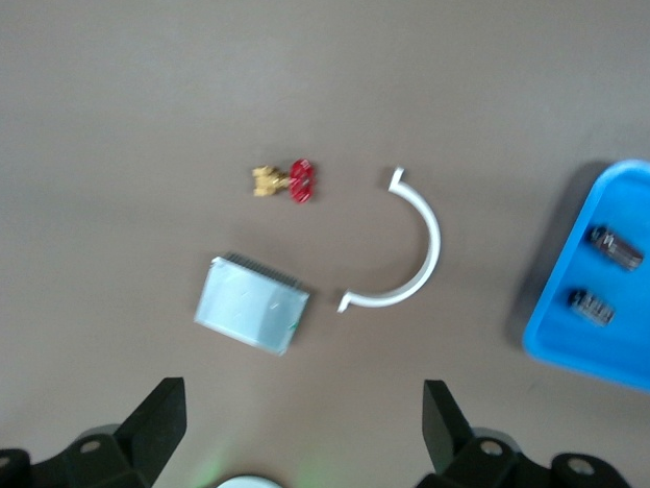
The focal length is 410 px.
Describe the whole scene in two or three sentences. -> A plain greyish-beige surface holds a brass-coloured fitting with a red knob, a curved white handle-like piece and a pale, shiny box with a dark ridged edge. On the right is part of a blue tray with two small dark cylindrical parts in it. Two black gripper fingers reach in from the bottom, with part of a white rounded object between them at the edge.
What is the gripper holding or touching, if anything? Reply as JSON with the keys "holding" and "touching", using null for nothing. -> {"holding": null, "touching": null}
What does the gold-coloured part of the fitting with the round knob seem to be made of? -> Metal, probably brass
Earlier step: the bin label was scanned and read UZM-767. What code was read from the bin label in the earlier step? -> UZM-767
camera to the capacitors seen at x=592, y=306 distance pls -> 49.1cm.
